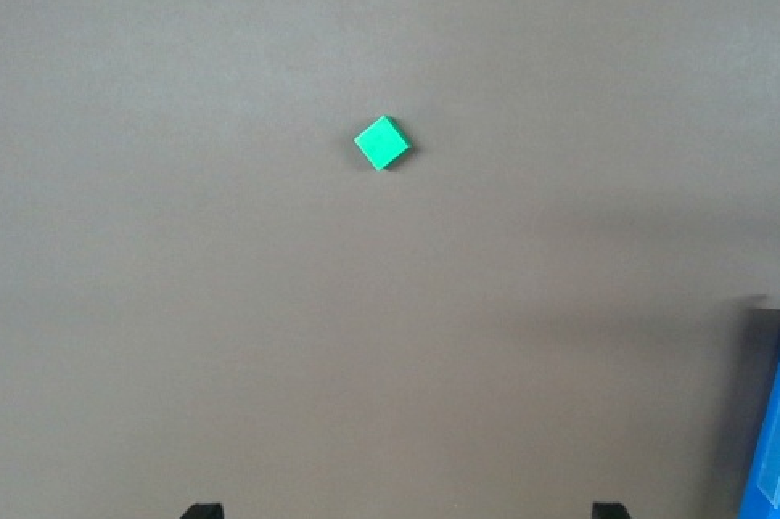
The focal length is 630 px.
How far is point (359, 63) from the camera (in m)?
0.566
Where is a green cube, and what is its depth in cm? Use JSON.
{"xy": [381, 142], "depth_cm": 55.6}
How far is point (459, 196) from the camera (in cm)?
59.3
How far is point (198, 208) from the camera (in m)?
0.608
